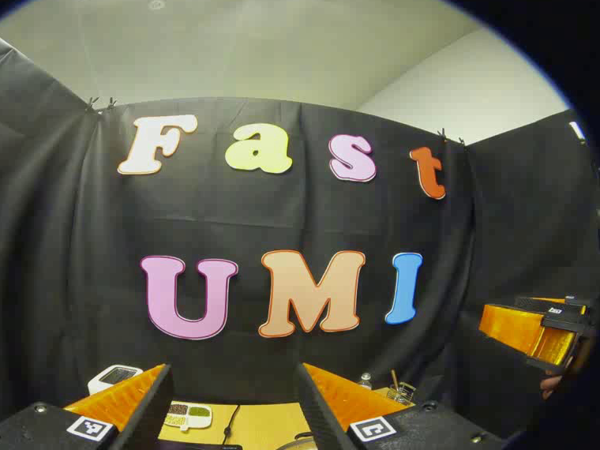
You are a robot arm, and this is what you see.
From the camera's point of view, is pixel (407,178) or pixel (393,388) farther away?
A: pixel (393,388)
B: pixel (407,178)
B: pixel (407,178)
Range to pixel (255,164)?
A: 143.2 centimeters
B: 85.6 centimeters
B: 85.6 centimeters
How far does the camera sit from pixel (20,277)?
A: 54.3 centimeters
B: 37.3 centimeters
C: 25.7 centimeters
B: 37.3 centimeters
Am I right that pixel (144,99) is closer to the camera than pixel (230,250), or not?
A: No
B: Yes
A: No
